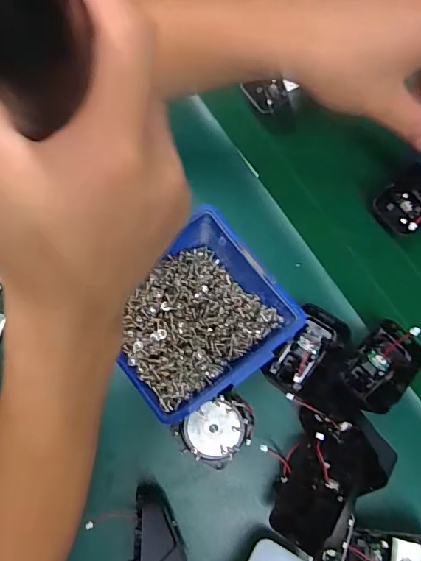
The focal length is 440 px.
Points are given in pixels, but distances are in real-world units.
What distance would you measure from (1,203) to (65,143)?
0.034 m

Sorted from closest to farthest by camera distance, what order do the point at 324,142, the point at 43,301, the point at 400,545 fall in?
the point at 43,301
the point at 400,545
the point at 324,142

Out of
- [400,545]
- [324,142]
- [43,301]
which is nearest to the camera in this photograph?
[43,301]

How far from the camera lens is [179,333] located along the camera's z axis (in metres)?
0.320

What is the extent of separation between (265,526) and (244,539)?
19mm

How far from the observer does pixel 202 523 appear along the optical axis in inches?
12.51

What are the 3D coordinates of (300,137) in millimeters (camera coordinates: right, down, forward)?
(76, -122, 405)

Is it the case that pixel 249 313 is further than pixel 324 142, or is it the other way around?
pixel 324 142

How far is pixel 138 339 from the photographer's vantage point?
31.4 cm

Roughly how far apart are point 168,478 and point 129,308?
13.7 cm

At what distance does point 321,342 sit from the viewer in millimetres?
347

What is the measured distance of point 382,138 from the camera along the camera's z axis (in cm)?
39.2

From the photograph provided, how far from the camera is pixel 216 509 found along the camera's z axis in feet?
1.056

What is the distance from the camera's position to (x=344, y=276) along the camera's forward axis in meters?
0.391

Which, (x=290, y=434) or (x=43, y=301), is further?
(x=290, y=434)

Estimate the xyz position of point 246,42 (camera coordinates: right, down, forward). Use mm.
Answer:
(20, -136, 271)

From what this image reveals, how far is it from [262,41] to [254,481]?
0.969 ft

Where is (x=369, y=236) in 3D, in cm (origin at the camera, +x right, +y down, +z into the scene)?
(13.3, -3.5, 39.1)

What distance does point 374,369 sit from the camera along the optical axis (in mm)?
345

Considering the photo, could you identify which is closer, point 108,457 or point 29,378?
point 29,378

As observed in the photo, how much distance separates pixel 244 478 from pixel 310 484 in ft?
0.162

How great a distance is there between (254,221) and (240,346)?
126 millimetres

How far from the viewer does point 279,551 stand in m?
0.296
